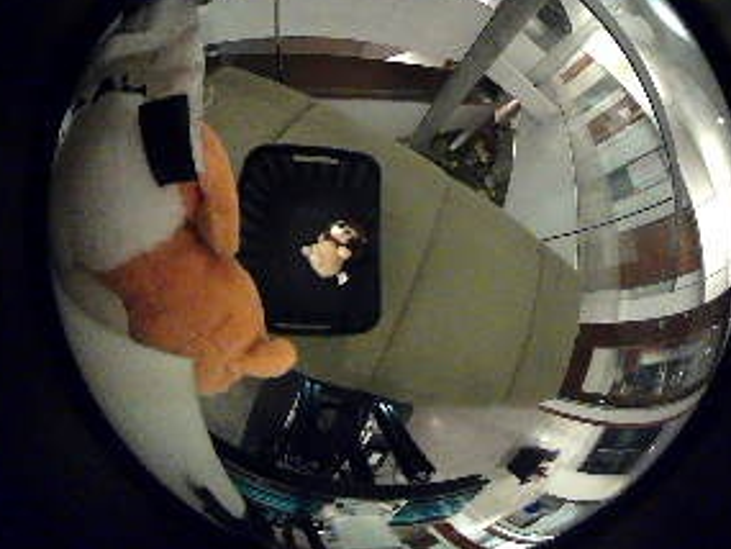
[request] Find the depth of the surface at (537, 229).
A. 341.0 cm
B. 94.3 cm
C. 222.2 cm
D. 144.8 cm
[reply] C
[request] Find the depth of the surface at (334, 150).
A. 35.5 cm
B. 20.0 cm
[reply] A
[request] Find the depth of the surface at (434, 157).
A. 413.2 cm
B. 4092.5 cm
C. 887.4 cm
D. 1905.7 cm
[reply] A
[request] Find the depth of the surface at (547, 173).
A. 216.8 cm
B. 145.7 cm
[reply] A
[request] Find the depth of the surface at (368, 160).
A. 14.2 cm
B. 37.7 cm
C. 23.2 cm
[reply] B
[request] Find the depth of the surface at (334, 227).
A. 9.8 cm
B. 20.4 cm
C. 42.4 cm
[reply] C
